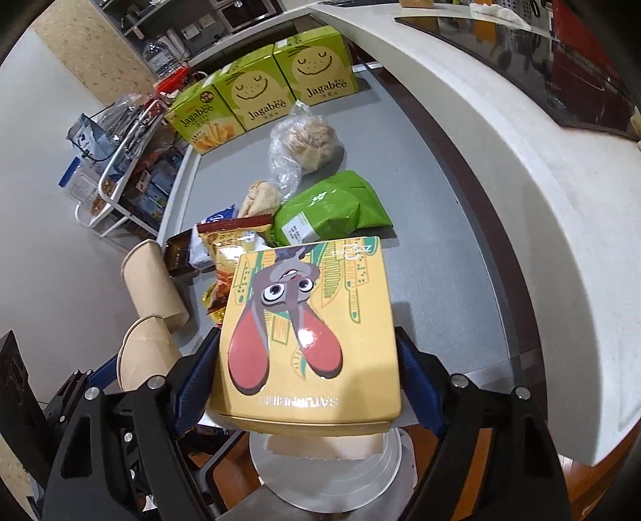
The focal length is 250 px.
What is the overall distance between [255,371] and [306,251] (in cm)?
6.0

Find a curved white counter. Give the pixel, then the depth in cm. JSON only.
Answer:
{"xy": [501, 160], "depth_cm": 8.1}

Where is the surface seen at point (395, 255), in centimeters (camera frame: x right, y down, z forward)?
(7.3, -1.3, 19.8)

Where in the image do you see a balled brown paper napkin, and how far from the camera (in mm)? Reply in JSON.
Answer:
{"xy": [261, 196], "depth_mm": 230}

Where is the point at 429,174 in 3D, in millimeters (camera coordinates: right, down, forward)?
(123, -97, 216)

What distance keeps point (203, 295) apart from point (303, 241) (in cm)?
13.9

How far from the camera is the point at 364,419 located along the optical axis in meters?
0.072

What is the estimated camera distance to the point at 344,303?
0.098 m

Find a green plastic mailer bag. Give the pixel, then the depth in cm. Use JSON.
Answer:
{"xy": [333, 209], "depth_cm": 19.7}

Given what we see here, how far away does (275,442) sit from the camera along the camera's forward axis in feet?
0.432

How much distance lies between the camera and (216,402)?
0.087m

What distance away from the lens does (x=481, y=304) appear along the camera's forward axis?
0.155m

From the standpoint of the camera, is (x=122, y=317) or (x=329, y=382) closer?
(x=329, y=382)

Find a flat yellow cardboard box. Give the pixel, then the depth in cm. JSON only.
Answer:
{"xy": [311, 329], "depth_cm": 9.5}

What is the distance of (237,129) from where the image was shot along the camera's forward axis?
0.365 m

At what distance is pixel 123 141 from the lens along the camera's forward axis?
0.481 m

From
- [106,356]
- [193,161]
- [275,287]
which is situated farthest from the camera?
[106,356]

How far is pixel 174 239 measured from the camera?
0.299 meters

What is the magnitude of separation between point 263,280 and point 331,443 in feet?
0.352

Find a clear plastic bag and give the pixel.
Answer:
[305, 140]

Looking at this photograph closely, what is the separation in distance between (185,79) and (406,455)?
1507 millimetres

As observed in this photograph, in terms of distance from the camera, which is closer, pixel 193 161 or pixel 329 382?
pixel 329 382
